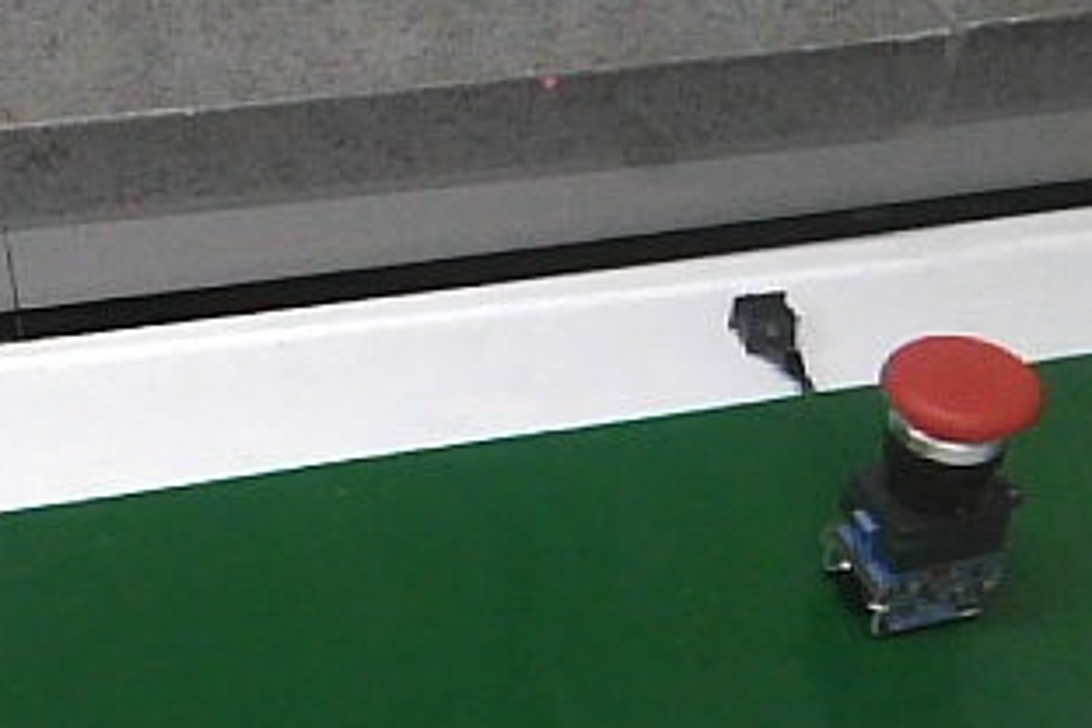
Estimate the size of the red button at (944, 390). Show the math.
True size ≈ 3.6 cm
Opposite edges: (887, 390), (1041, 390)
Size in pixels = 1041 - 887 = 154 px
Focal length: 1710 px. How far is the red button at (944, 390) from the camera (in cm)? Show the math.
Depth = focal length × true size / size in pixels = 1710 × 3.6 / 154 = 40.0 cm
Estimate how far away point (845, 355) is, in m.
0.662
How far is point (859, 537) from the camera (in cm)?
45.3
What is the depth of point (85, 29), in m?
0.669
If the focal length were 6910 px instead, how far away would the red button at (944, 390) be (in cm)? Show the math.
Depth = focal length × true size / size in pixels = 6910 × 3.6 / 154 = 161.5 cm
